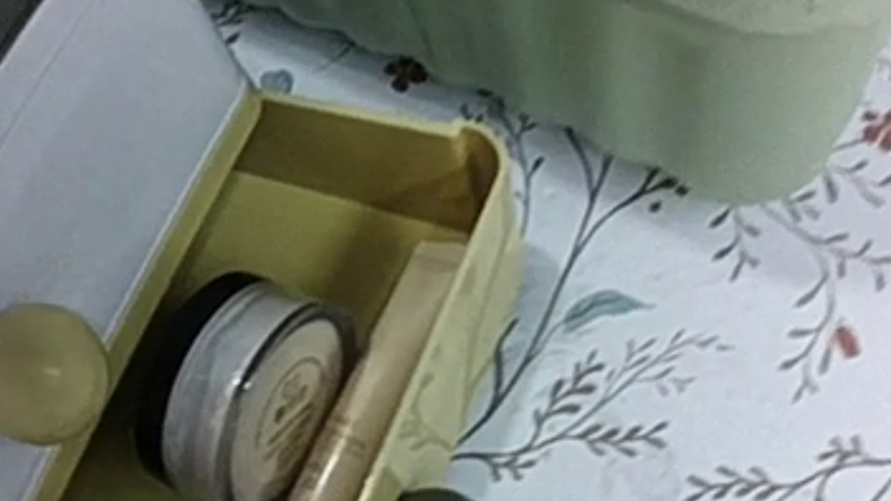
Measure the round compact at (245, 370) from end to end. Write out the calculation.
Actual span ≈ 5.5 cm
Endpoints: (185, 491), (285, 292)
Span in the image = √((285 − 185)² + (491 − 292)²) = 223 px
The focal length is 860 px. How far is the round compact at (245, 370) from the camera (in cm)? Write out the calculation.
Distance = focal length × actual span / span in the image = 860 × 5.5 / 223 = 21.2 cm
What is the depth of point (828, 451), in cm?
21.3
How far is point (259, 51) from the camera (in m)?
0.321
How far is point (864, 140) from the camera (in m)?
0.243
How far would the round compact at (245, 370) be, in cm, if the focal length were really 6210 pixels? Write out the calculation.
Distance = focal length × actual span / span in the image = 6210 × 5.5 / 223 = 153.2 cm
